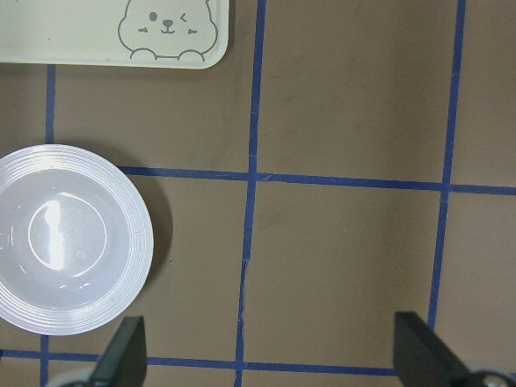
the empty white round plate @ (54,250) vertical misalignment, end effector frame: 6.3cm down
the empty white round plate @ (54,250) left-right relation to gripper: left
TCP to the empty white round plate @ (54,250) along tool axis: 33.2cm
